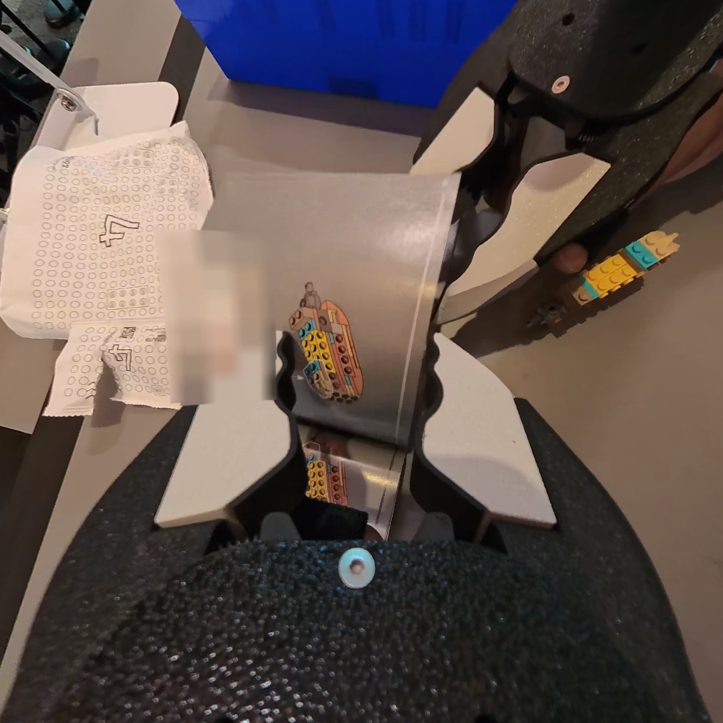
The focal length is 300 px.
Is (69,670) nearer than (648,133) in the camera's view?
Yes

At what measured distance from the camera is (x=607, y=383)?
0.641 ft

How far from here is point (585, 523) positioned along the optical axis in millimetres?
59

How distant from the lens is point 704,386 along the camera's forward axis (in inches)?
7.31

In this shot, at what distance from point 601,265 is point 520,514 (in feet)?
0.603

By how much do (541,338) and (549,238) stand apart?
0.098 metres

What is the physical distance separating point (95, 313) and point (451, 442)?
1.002ft

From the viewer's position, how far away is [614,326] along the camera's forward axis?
20.1cm

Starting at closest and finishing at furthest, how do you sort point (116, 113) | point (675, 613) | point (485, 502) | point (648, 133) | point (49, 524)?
point (485, 502), point (648, 133), point (675, 613), point (49, 524), point (116, 113)

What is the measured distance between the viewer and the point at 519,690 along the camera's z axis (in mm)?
38

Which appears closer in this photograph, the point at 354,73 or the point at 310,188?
the point at 310,188

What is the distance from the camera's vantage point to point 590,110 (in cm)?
11.5

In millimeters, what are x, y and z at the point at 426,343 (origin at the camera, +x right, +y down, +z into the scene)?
(27, -8, 129)

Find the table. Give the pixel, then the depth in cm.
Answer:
(606, 391), 19.5 cm

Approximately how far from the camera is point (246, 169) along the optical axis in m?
0.281

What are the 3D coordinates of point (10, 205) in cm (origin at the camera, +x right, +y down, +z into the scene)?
(-29.0, -12.9, 25.1)

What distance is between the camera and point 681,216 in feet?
0.677

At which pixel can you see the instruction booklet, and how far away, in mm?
(352,254), 137 mm

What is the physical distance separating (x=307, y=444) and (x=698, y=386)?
242 mm
